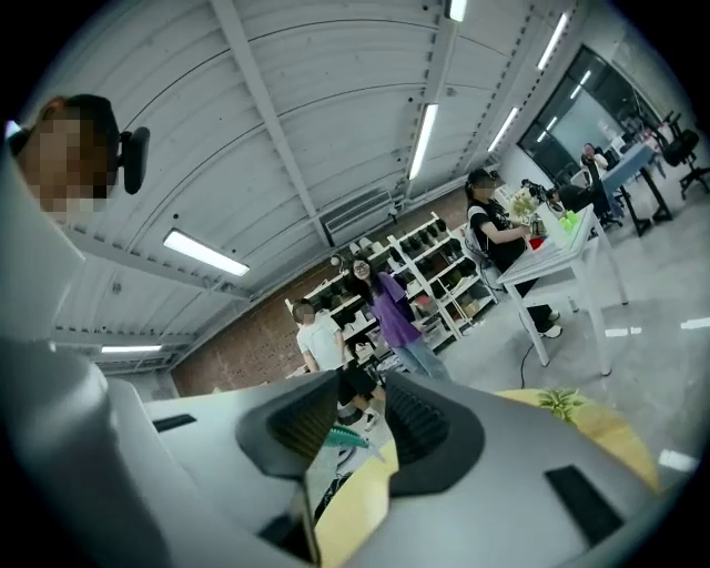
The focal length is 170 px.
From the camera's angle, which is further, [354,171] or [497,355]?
[354,171]

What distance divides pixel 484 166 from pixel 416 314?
4.870 meters

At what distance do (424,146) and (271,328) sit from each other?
13.194 ft

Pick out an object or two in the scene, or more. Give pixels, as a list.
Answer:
- far-off pouch (346,439)

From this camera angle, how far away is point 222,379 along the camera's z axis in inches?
114.79

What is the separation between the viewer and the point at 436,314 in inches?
96.27

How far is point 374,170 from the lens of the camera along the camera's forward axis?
7.722ft

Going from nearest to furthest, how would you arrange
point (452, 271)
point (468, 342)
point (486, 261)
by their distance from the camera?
point (486, 261) < point (468, 342) < point (452, 271)

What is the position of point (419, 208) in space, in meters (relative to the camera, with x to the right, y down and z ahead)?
(1.419, -1.886, 3.527)

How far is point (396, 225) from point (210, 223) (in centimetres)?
326.1

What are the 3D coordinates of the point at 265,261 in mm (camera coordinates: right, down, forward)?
(-1689, -514, 2802)

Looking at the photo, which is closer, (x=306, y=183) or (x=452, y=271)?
(x=306, y=183)

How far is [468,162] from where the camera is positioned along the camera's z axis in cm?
303.2

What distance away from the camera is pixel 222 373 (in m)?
2.951

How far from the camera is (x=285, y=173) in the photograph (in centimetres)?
162.7

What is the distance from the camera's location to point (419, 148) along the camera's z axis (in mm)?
1778

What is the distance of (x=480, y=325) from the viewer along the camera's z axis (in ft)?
7.221

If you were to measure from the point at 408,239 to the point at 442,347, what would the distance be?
1862 mm
